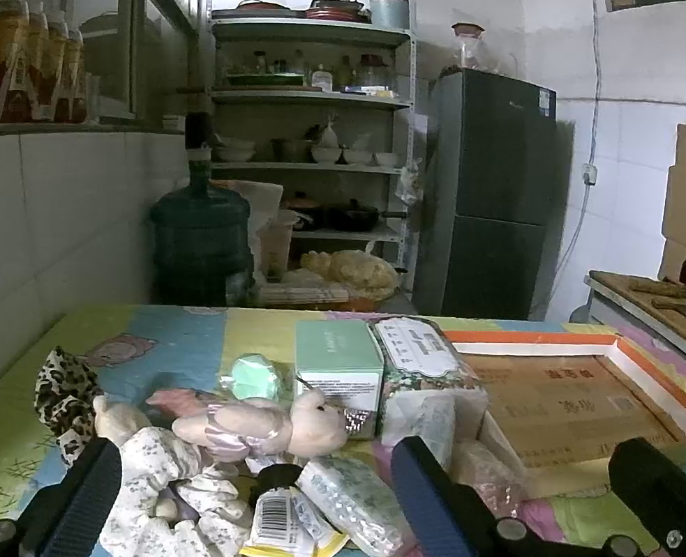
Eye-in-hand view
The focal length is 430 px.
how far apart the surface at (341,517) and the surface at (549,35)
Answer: 282.6 cm
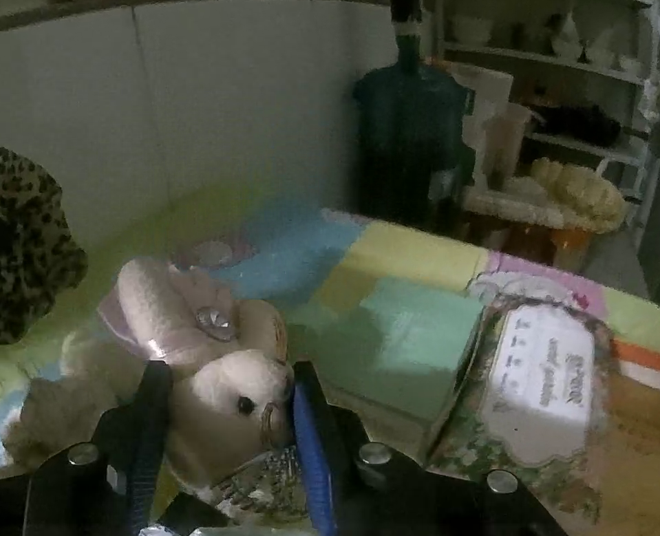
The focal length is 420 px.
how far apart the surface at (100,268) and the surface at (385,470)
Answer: 40.1 cm
